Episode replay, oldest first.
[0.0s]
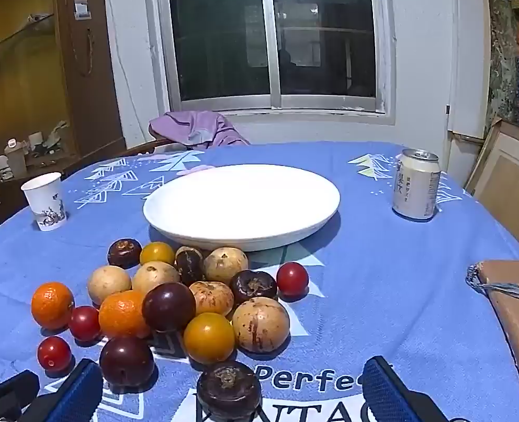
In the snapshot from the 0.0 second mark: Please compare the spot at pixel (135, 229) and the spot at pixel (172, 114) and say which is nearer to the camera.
the spot at pixel (135, 229)
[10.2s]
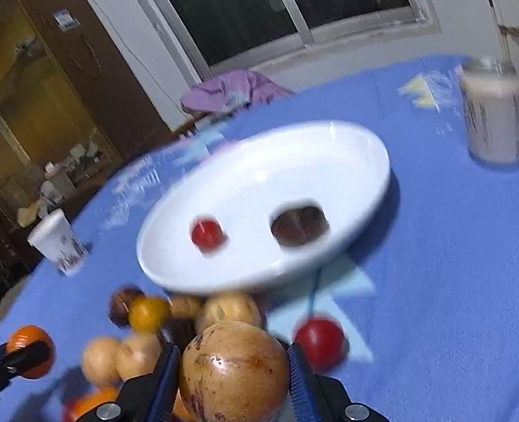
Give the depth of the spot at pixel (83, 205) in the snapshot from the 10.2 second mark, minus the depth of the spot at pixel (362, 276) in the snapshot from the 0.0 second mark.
96.2 cm
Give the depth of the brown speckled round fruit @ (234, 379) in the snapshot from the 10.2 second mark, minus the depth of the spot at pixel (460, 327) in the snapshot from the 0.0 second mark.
-13.9 cm
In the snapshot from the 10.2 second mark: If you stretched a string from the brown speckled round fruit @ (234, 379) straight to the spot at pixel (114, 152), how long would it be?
136.8 cm
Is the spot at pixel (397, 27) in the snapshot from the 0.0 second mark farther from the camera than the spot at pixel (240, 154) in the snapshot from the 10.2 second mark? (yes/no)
yes
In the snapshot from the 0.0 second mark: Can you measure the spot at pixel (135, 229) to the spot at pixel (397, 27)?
150.2 cm
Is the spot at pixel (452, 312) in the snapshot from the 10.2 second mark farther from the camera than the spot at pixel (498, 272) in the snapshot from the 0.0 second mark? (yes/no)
no
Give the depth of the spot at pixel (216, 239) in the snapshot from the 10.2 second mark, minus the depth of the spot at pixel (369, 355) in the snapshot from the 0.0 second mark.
7.5 cm
